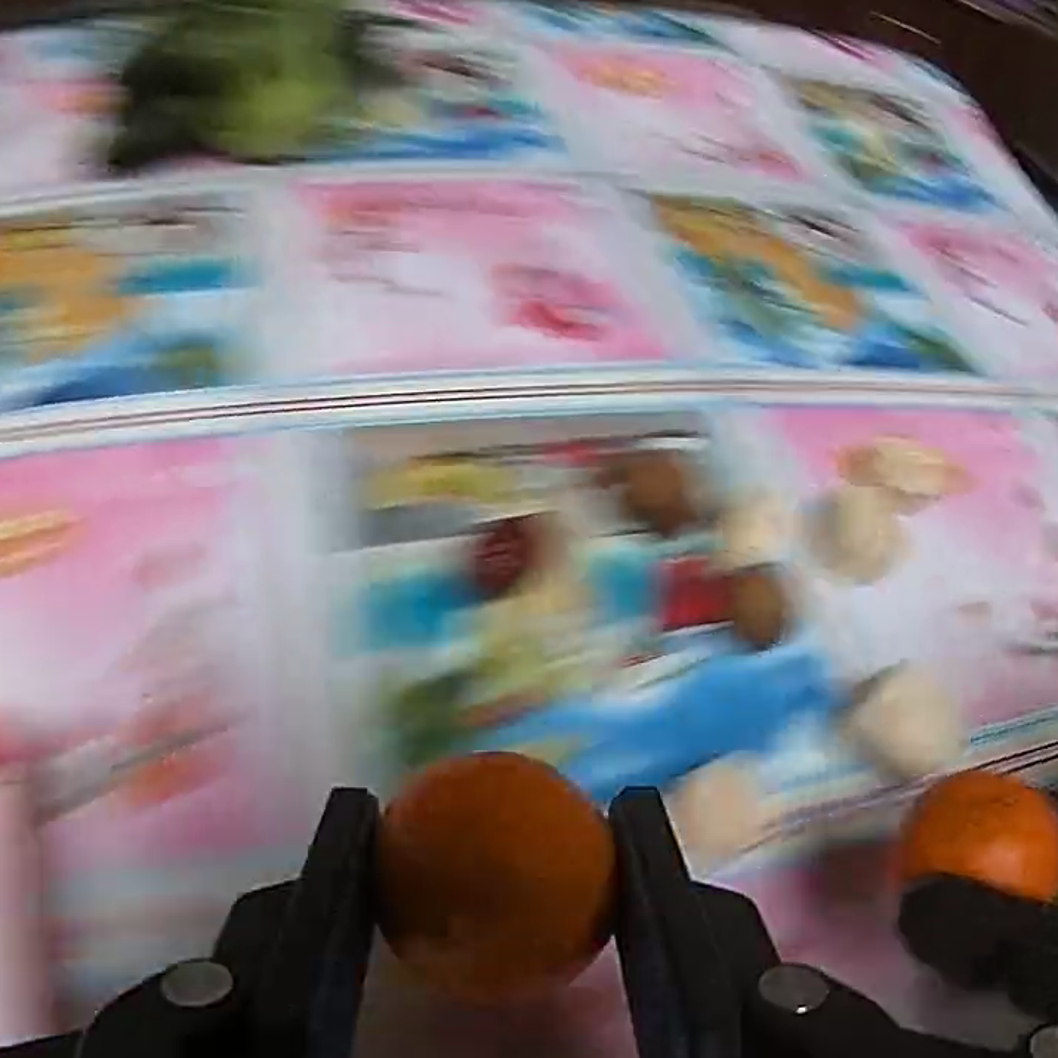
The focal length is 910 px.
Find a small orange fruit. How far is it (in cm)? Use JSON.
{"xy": [493, 858], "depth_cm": 10.4}
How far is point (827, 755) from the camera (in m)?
0.220
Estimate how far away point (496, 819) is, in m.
0.108
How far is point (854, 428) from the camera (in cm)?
29.8
